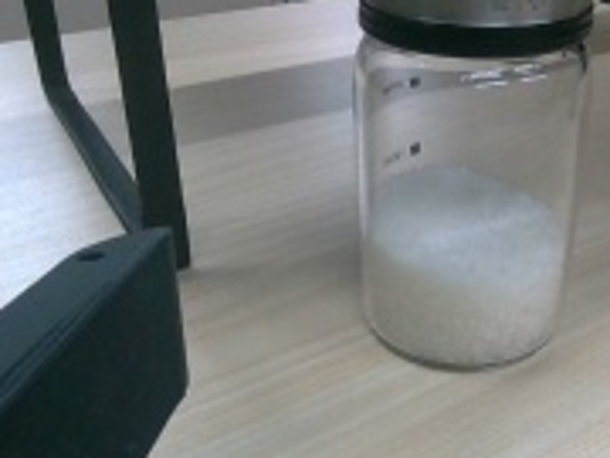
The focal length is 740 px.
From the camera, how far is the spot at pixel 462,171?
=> 20.5 cm
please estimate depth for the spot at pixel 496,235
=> 21.1 cm
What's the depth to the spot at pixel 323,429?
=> 21.9 cm
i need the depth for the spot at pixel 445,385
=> 23.0 cm
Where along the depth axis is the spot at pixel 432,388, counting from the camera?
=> 23.0 cm
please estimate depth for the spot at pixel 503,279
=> 21.7 cm
